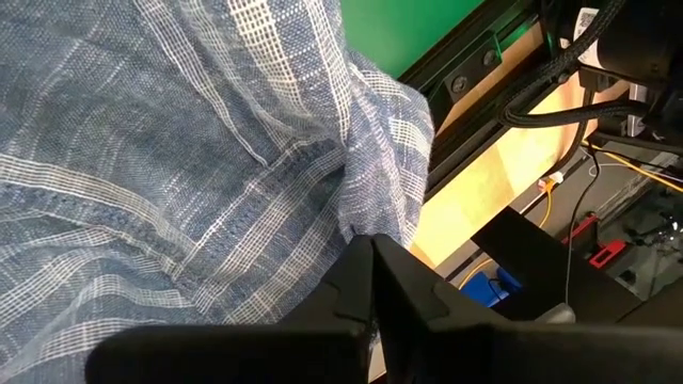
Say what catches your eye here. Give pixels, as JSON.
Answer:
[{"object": "shirt", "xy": [347, 203]}]

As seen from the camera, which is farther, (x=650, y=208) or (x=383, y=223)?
(x=650, y=208)

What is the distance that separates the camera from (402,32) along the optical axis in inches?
6.91

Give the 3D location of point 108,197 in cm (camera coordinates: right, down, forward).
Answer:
(-8.2, 0.1, 12.1)

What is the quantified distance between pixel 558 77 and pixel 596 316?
285 millimetres

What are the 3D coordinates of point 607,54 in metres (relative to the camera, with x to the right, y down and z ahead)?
(0.140, -0.073, 0.180)

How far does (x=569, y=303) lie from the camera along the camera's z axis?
1.236 ft

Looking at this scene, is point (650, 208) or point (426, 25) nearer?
point (426, 25)

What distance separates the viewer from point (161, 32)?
107mm

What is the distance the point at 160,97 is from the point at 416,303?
108 mm

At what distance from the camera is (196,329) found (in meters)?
0.035

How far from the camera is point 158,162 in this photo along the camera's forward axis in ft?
0.418

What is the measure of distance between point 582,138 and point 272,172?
0.274 metres

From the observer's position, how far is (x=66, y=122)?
0.110 m

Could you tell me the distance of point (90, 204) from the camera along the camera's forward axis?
0.388ft

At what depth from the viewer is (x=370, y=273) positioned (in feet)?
0.245

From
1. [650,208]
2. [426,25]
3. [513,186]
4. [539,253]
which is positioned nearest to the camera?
[426,25]

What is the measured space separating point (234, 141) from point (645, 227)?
2.398 m
